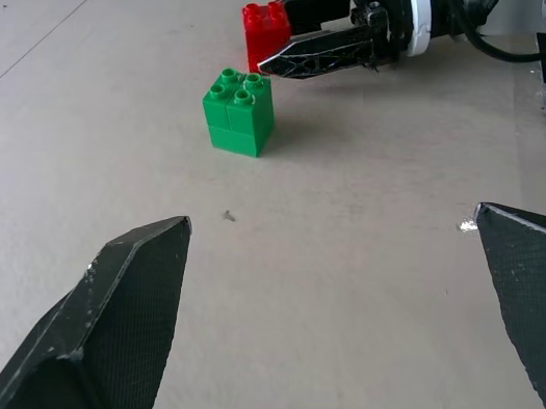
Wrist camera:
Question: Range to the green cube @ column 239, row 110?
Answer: 233 mm.

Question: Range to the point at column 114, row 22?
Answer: 347 mm.

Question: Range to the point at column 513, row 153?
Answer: 243 mm.

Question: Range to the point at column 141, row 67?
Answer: 313 mm.

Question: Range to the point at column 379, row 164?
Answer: 249 mm.

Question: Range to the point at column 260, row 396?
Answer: 172 mm.

